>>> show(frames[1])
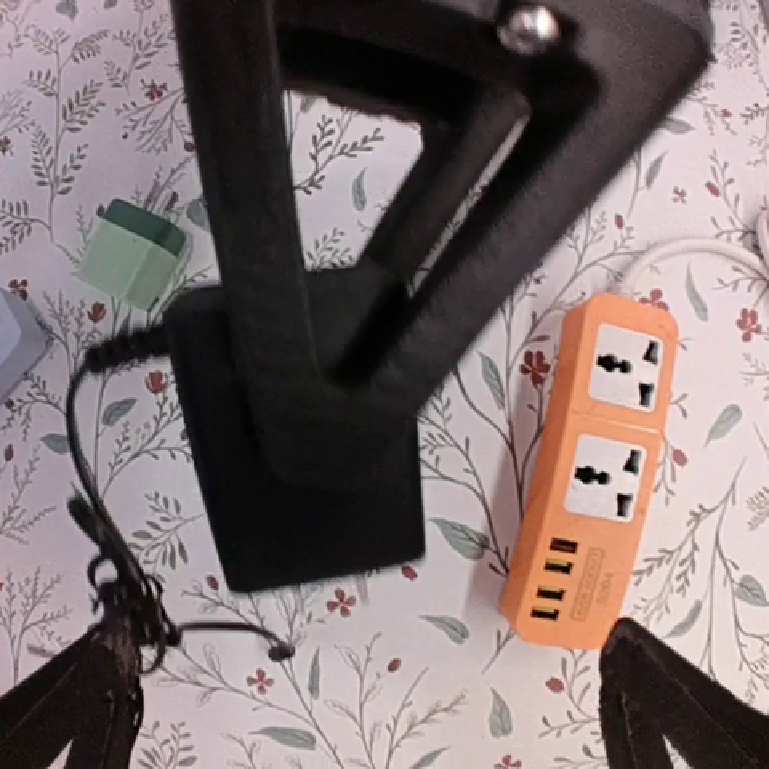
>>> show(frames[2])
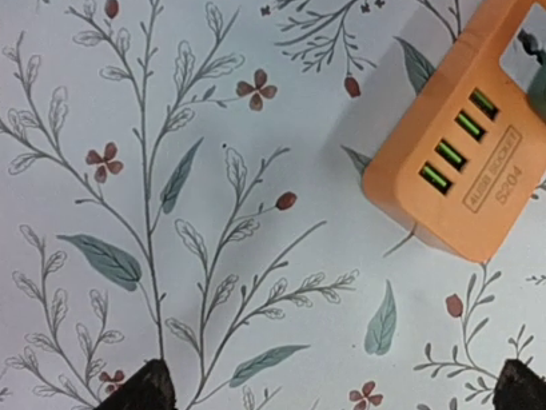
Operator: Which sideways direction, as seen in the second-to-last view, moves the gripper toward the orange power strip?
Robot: right
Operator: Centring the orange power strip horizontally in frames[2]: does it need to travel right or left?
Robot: left
